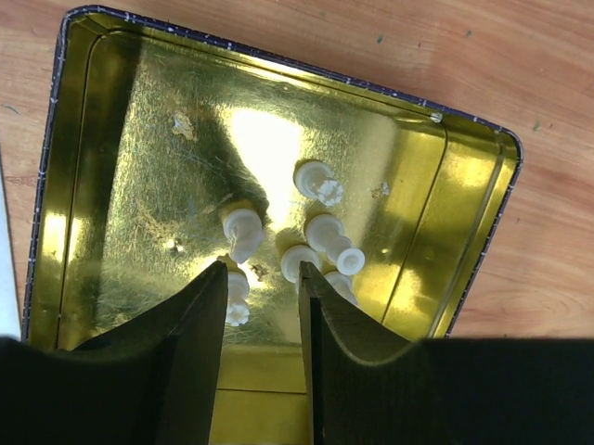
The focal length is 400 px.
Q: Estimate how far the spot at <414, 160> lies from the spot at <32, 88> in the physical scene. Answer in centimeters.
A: around 17.4 cm
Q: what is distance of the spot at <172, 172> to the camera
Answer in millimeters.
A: around 175 mm
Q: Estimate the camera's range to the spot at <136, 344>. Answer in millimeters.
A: around 72 mm
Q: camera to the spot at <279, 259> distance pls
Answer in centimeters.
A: around 20.3 cm
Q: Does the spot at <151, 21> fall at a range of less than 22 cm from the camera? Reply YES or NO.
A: YES
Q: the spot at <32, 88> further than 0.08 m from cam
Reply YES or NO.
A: YES
